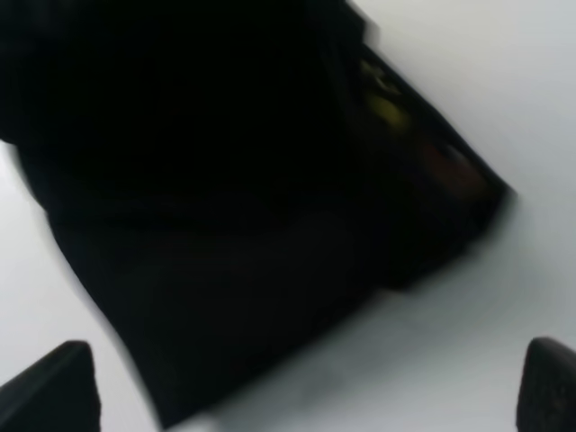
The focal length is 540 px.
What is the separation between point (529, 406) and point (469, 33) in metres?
0.178

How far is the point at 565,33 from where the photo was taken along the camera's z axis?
22.7cm

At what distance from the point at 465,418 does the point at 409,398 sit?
0.021 meters

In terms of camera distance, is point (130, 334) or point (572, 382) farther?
point (130, 334)

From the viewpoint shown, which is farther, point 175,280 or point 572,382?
point 175,280

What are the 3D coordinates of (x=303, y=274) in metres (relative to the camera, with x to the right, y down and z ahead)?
(0.007, 0.023, 0.225)

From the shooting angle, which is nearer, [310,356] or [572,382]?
[572,382]

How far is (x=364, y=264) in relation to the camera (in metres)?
0.223

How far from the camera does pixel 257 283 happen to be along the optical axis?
227mm

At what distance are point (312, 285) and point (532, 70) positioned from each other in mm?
127

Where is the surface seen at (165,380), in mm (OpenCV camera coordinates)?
(-51, 67, 230)

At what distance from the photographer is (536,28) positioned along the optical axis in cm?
23.0

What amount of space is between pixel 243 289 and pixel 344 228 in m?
0.049

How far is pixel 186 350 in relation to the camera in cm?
22.8

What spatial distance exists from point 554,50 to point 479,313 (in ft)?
0.372

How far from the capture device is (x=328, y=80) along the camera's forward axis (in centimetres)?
23.9

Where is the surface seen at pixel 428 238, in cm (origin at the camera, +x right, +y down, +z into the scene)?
(5.8, 0.8, 22.1)

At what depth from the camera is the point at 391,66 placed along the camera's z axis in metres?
0.239

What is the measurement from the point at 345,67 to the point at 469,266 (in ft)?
0.330

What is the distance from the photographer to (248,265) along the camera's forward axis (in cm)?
22.8

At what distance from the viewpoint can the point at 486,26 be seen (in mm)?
235
